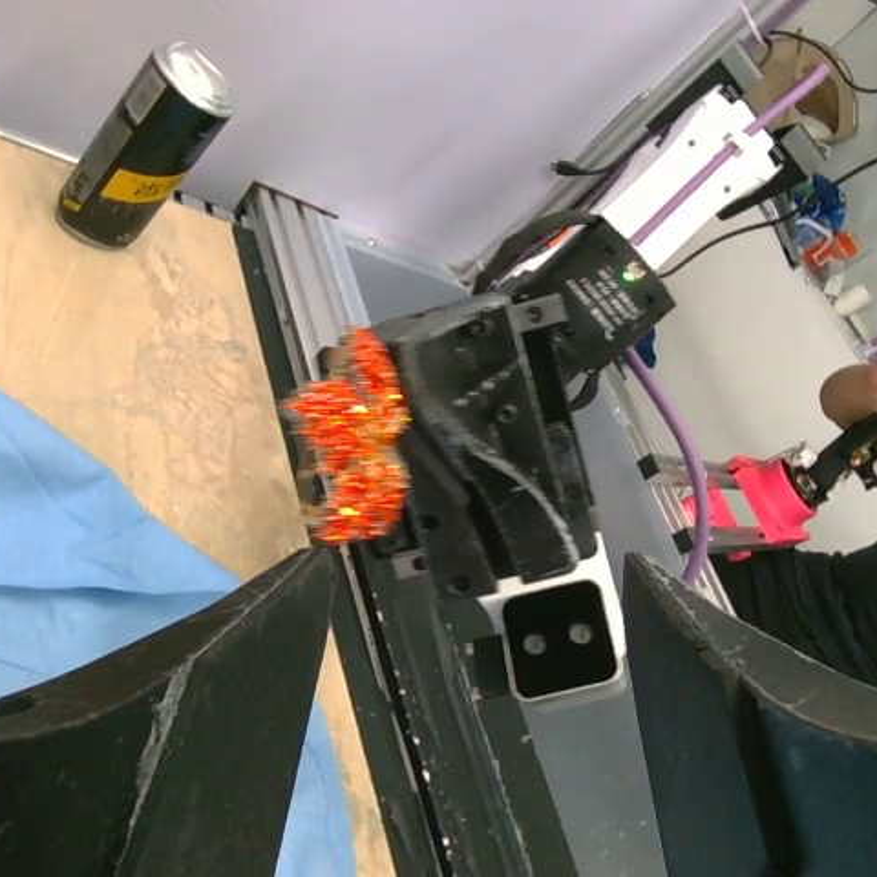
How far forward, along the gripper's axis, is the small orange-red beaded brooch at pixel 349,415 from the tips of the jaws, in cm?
~2.2 centimeters

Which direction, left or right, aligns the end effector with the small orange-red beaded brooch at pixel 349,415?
left

